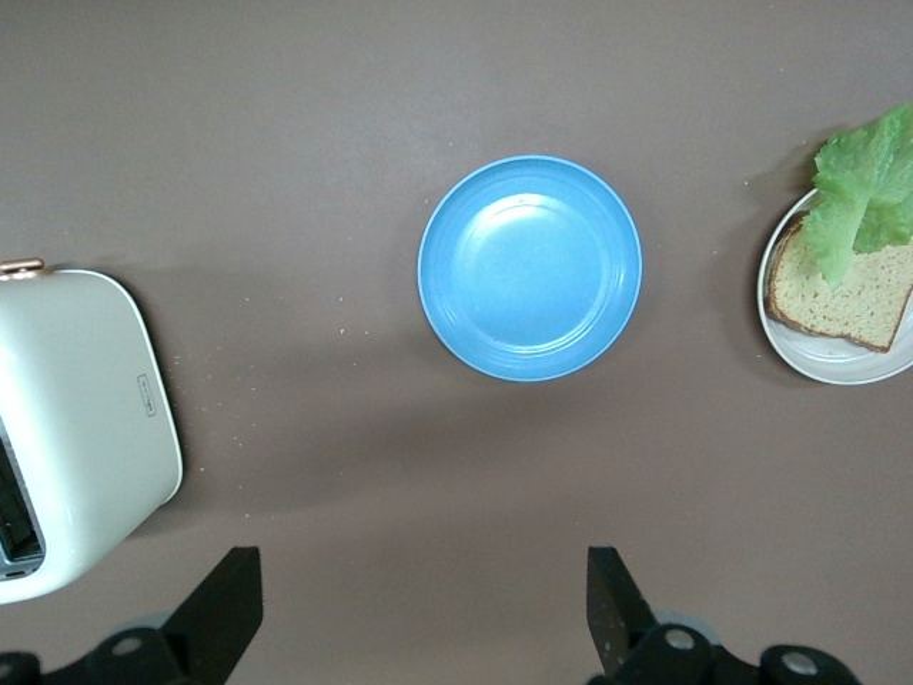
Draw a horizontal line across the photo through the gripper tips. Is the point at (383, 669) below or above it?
below
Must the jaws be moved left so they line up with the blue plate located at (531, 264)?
no
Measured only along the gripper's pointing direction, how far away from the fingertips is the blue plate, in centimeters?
34.9
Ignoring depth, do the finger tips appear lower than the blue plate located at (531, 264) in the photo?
yes
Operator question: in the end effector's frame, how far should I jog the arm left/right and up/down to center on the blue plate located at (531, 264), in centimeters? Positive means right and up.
[7.3, 10.8]
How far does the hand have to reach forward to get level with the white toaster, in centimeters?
23.1
